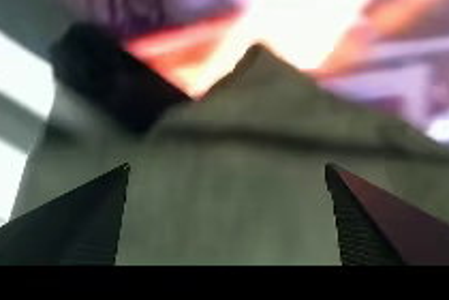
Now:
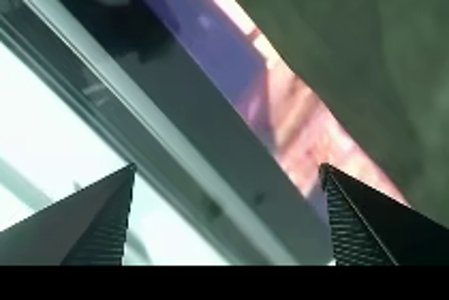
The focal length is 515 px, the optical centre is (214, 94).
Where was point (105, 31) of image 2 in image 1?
[95, 92]
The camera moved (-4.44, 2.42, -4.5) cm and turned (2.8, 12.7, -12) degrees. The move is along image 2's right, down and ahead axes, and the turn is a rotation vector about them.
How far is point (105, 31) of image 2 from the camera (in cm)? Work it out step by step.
Match in image 1: (95, 92)
Lens distortion: small
With the camera's turn undone = (95, 92) rotated by (-2.8, -12.7, 12) degrees = (-32, 79)
Shift in x = -32 - 105 = -137 px
Pixels from centre = -32 - 214 = -246 px
Depth = (focal length × move right - pixels from centre × move ahead) / shift = (515 × (-4.44) - (-246) × (-4.5)) / (-137) = (-2286.6 - 1107) / (-137) = -3393.6 / (-137) = 24.8 cm
